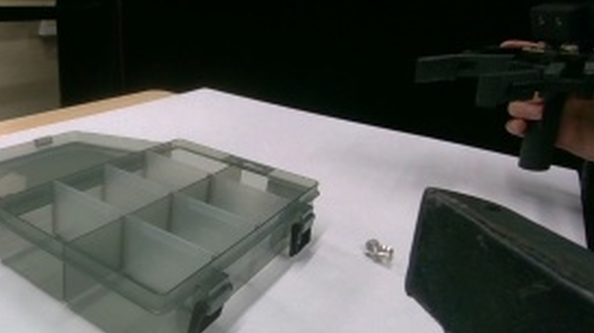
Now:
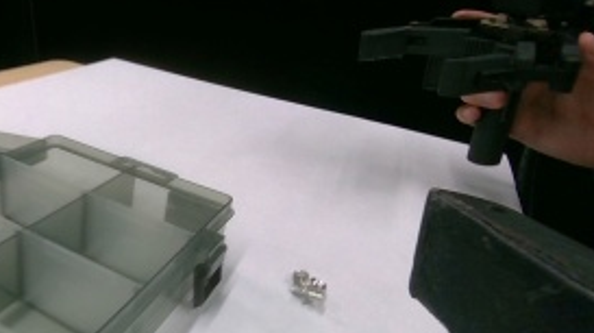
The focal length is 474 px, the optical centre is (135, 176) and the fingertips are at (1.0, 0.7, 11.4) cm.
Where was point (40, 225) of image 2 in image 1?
[184, 191]
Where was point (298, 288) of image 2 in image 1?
[371, 251]
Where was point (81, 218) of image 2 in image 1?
[206, 193]
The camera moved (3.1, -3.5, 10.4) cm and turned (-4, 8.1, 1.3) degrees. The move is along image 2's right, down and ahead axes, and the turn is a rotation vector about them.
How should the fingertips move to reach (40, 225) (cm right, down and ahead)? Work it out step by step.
Match in image 1: (184, 191)
Lens distortion: small
With the camera's turn undone = (184, 191) rotated by (4, -8.1, -1.3) degrees = (117, 157)
Shift in x = 117 - 40 = 77 px
Pixels from centre = 117 - 135 = -18 px
Depth = (focal length × move right - pixels from centre × move ahead) / shift = (474 × 3.1 - (-18) × 10.4) / 77 = (1469.4 - (-187.2)) / 77 = 1656.6 / 77 = 21.5 cm
Right of the camera = (x - centre x) × depth / focal length = (40 - 135) × 21.5 / 474 = -4.3 cm
Down from the camera = (y - centre y) × depth / focal length = (225 - 176) × 21.5 / 474 = 2.2 cm
Offset = (right, down, depth) - fingertips = (-4.3, 2.2, 21.5) - (1.0, 0.7, 11.4) = (-5.3, 1.5, 10.1) cm
Between the fingers? no
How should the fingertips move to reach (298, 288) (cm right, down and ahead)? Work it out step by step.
Match in image 1: (371, 251)
Lens distortion: small
With the camera's turn undone = (371, 251) rotated by (4, -8.1, -1.3) degrees = (292, 210)
Shift in y = 210 - 288 = -78 px
Pixels from centre = 210 - 176 = 34 px
Depth = (focal length × move down - pixels from centre × move ahead) / shift = (474 × (-3.5) - 34 × 10.4) / (-78) = (-1659 - 353.6) / (-78) = -2012.6 / (-78) = 25.8 cm
Right of the camera = (x - centre x) × depth / focal length = (298 - 135) × 25.8 / 474 = 8.9 cm
Down from the camera = (y - centre y) × depth / focal length = (288 - 176) × 25.8 / 474 = 6.1 cm
Offset = (right, down, depth) - fingertips = (8.9, 6.1, 25.8) - (1.0, 0.7, 11.4) = (7.9, 5.4, 14.4) cm
Between the fingers? no
